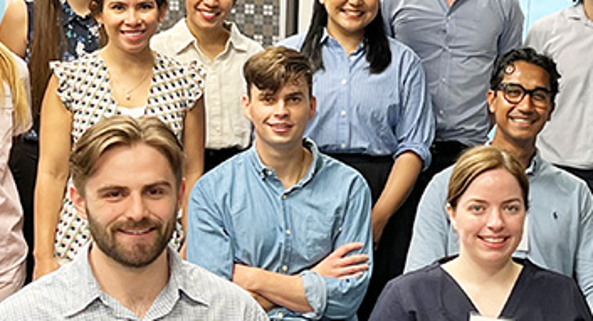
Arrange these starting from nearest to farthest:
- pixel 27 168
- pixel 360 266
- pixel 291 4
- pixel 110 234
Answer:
1. pixel 110 234
2. pixel 360 266
3. pixel 27 168
4. pixel 291 4

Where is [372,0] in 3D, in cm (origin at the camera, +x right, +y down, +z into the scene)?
(24, -51, 394)

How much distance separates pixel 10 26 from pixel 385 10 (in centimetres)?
126

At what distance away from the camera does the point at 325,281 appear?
336 cm

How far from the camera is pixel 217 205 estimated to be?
346 centimetres

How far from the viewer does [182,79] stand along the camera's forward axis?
3728mm

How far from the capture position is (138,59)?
3694 mm

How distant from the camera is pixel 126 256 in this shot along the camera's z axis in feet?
7.90

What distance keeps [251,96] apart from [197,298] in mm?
1077

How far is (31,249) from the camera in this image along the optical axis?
13.6 ft

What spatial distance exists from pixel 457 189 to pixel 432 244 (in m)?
0.58

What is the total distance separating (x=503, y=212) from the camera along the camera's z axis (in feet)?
8.99

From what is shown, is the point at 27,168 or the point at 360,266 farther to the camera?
the point at 27,168

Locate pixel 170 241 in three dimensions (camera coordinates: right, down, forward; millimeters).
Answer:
(-247, 160, 2496)

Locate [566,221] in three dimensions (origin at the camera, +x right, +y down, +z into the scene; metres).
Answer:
(0.78, 0.17, 3.54)

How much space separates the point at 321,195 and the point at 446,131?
999 mm

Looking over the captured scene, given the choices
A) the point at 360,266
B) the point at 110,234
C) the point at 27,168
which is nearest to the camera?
the point at 110,234

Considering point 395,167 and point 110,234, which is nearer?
point 110,234

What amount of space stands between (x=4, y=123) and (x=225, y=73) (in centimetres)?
80

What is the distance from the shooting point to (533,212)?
11.7 feet

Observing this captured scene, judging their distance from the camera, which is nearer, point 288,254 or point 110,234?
point 110,234

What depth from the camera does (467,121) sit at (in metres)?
4.35

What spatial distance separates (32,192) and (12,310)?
1.76 m
